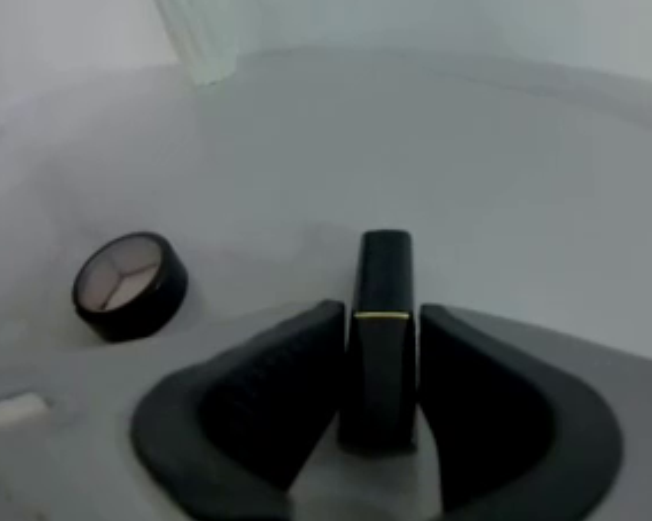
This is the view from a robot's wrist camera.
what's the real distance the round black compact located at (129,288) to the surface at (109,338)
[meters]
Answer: About 0.023 m
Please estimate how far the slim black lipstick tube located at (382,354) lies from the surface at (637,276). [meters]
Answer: About 0.112 m
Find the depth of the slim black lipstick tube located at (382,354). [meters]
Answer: About 0.112 m
